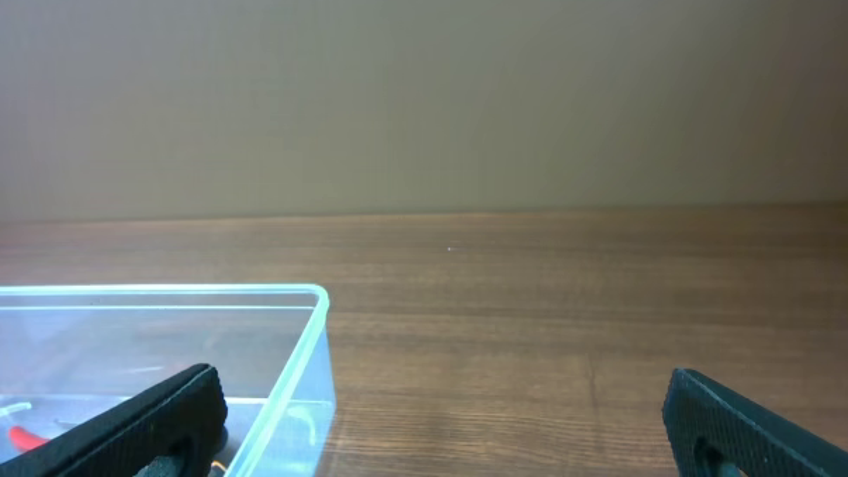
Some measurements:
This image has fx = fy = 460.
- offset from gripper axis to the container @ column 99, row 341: 26.1cm left, 15.0cm down
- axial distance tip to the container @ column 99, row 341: 19.6cm
